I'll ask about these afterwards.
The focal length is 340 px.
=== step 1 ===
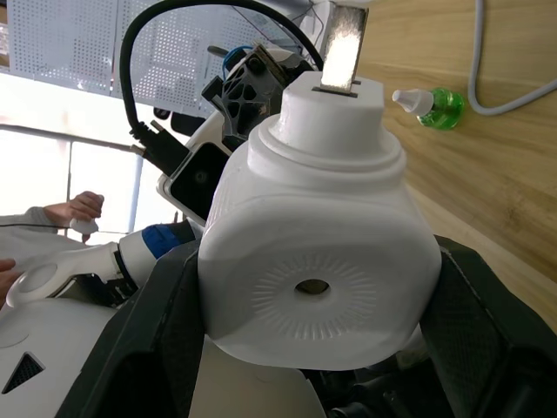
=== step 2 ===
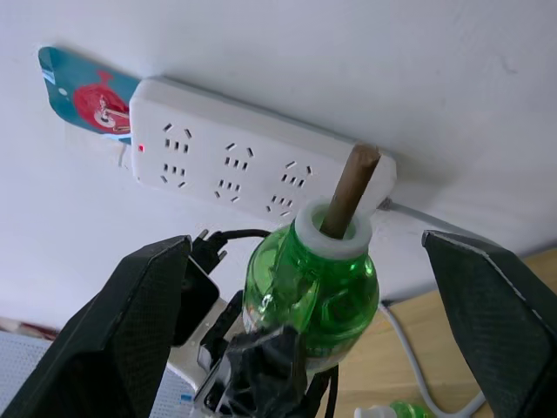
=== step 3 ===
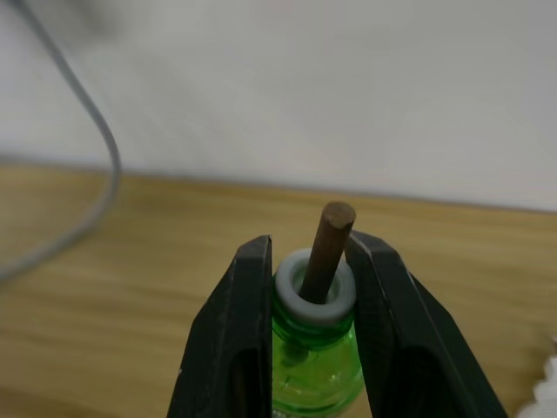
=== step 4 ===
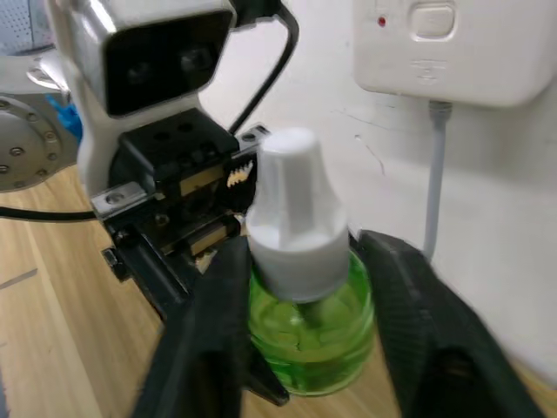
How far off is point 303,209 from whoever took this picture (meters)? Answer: 0.076 m
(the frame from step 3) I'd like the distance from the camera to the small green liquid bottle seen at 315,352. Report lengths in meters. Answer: 0.088 m
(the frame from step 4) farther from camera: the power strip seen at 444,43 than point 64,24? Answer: yes
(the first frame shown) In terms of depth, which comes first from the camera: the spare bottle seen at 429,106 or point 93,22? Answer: the spare bottle seen at 429,106
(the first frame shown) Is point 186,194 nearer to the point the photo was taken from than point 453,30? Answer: yes
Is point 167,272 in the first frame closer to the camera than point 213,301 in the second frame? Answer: yes
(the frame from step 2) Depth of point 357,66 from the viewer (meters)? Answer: 0.198 m
